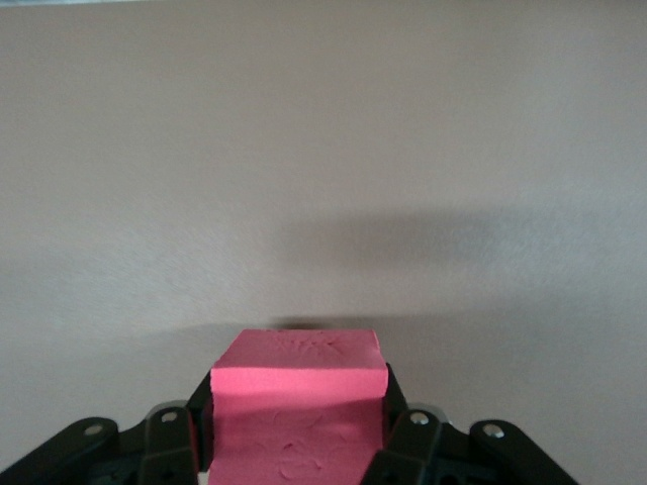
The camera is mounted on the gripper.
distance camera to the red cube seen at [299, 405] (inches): 5.2
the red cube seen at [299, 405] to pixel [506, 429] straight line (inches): 2.5
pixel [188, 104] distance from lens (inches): 8.7
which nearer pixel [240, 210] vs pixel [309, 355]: pixel [309, 355]
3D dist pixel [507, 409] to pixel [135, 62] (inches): 11.3
